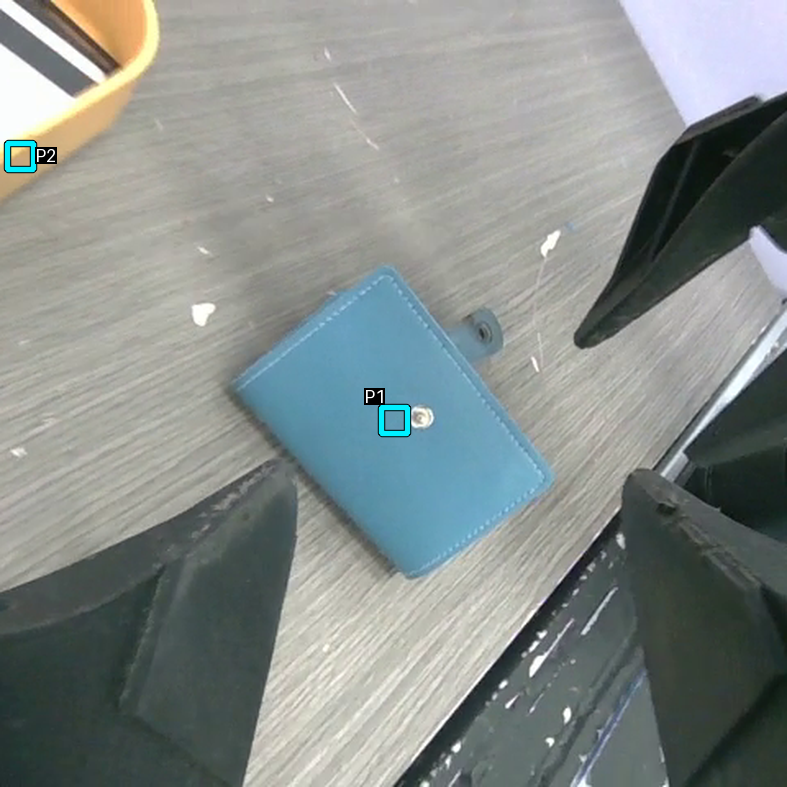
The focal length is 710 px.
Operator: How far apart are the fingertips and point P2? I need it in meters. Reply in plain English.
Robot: About 0.174 meters straight-line.
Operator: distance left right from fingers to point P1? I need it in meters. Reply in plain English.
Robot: For point P1: 0.024 meters left.
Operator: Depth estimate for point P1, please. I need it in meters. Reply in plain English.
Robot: The depth is 0.256 meters.
